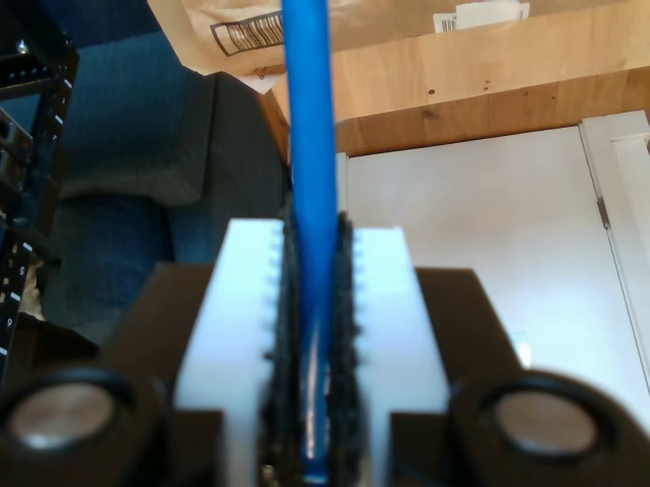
Find the distance between the surface at (628,315) and the camera. [metres] Answer in JSON.
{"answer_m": 1.66}
Find the distance between the surface at (468,181) and the camera. [metres] Answer in JSON.
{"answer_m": 2.03}
Find the distance between the surface at (537,62) and the camera. [metres] Answer in JSON.
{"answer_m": 0.68}
Find the distance between the surface at (117,146) and the camera. [metres] Answer in JSON.
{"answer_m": 1.14}
Find the distance between the surface at (616,297) and the camera. [metres] Answer in JSON.
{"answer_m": 1.70}
Find the distance between the surface at (116,65) and the camera. [metres] Answer in JSON.
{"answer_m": 1.29}
